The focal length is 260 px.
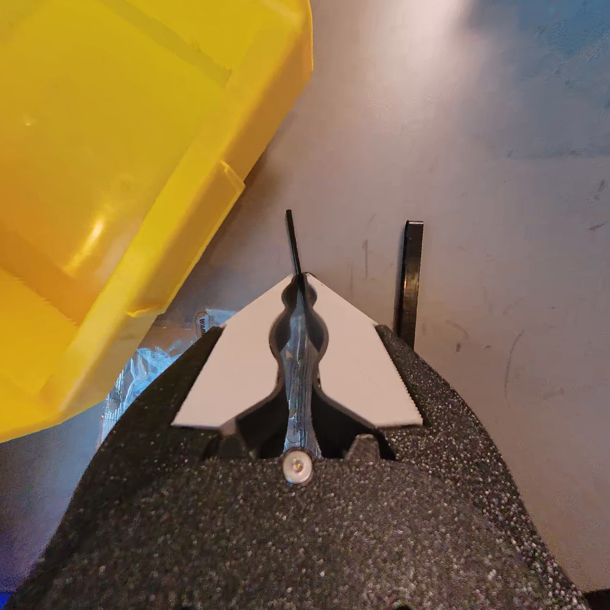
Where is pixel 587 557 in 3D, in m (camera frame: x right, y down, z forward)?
(0.160, 0.144, 0.145)

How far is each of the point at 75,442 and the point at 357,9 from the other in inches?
12.69

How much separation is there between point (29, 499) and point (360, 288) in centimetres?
27.4

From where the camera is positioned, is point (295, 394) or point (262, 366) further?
point (295, 394)

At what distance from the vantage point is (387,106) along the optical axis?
14.4 cm

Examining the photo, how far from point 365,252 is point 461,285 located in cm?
5.7

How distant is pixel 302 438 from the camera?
0.160m

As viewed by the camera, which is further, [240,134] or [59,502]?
[59,502]

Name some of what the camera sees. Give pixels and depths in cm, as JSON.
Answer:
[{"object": "flat black beam", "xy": [410, 280], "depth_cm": 14.3}, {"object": "yellow bin", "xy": [132, 132], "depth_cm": 15.7}, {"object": "grey worktop", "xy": [495, 165], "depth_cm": 14.0}, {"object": "thin black rod", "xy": [294, 242], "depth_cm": 15.2}]

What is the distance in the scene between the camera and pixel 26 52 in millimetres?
160

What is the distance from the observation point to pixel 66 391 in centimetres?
11.7

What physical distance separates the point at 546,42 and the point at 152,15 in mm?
219

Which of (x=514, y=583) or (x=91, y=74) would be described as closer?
(x=514, y=583)

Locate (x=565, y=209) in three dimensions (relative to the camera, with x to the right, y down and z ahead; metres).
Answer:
(0.140, -0.051, 0.138)

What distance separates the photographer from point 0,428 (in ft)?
0.334

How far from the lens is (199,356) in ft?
0.273

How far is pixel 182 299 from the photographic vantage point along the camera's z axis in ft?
0.535

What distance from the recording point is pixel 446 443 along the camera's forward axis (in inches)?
2.37
